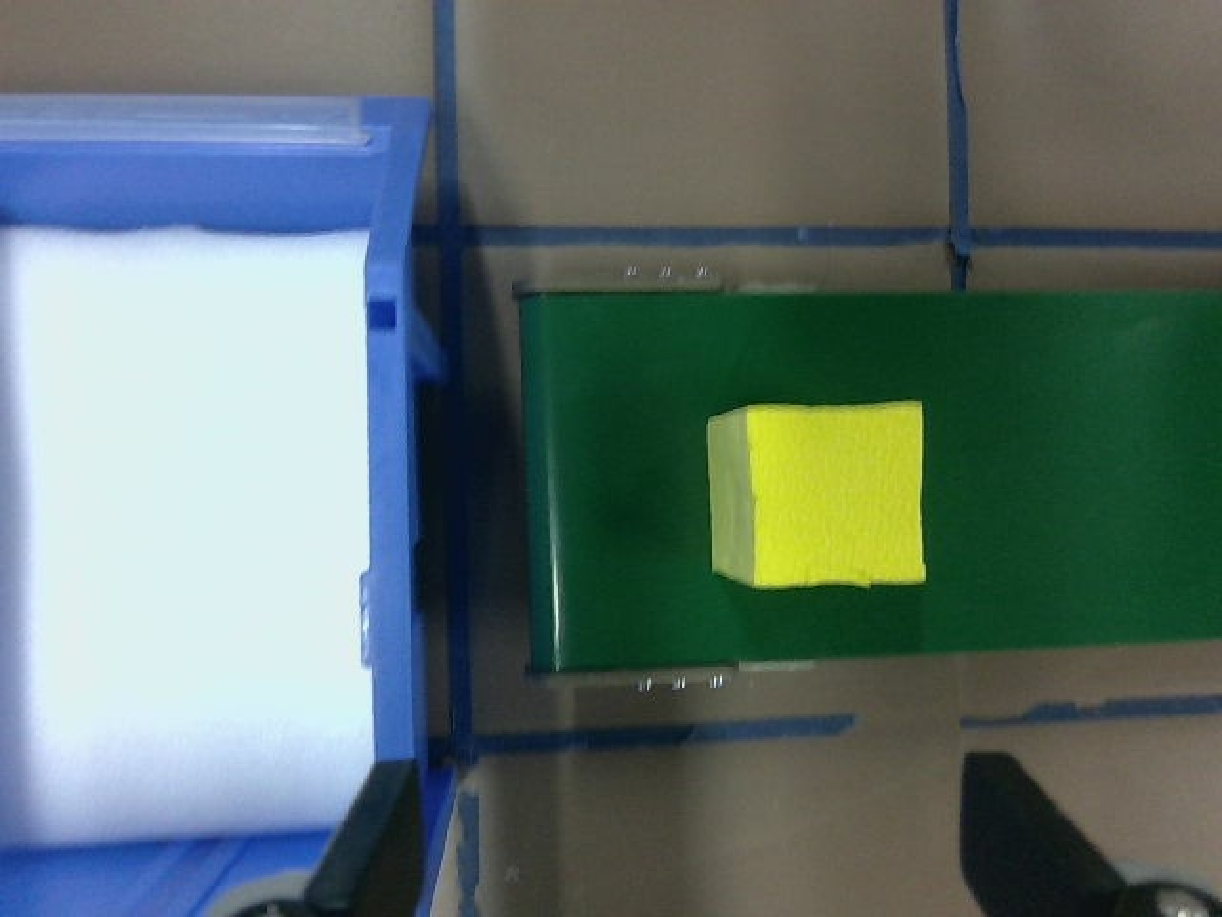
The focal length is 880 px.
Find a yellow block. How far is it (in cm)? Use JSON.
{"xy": [821, 497], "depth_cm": 30.0}
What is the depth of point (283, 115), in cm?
34.0
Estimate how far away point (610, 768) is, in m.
0.409
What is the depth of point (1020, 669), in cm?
42.6
